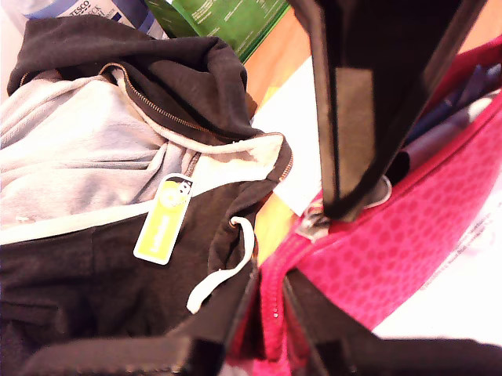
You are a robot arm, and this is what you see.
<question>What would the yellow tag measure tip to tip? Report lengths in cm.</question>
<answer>10.1 cm</answer>
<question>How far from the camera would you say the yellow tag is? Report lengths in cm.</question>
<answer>37.0 cm</answer>
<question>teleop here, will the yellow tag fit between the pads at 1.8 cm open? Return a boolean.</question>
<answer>False</answer>
